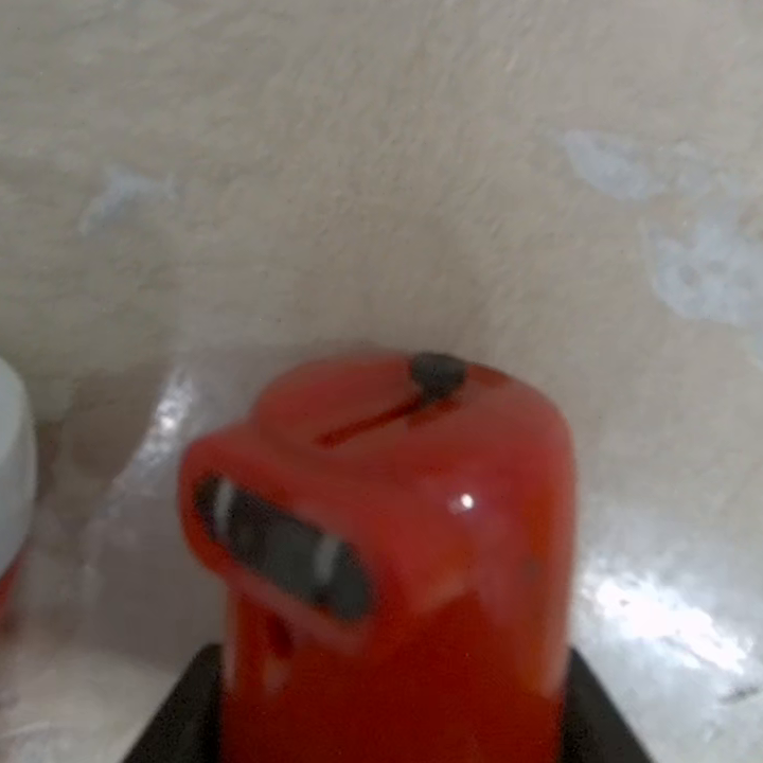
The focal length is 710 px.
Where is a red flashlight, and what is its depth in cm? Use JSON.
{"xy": [432, 652], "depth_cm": 6.8}
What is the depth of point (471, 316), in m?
0.089
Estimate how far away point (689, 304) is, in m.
0.088
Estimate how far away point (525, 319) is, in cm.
8.9
